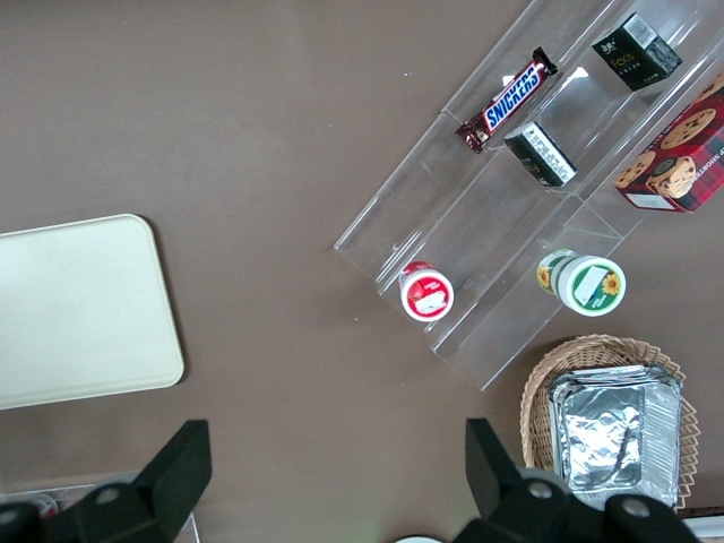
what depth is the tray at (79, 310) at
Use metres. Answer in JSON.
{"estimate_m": 0.644}
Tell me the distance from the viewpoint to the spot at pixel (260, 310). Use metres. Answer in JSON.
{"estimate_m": 0.638}
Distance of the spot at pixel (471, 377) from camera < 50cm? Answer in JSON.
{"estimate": false}
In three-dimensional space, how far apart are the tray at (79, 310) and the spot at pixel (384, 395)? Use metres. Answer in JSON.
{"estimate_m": 0.452}
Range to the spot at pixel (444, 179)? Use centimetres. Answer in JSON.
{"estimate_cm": 59.8}
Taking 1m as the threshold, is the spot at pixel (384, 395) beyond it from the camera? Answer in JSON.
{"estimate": false}
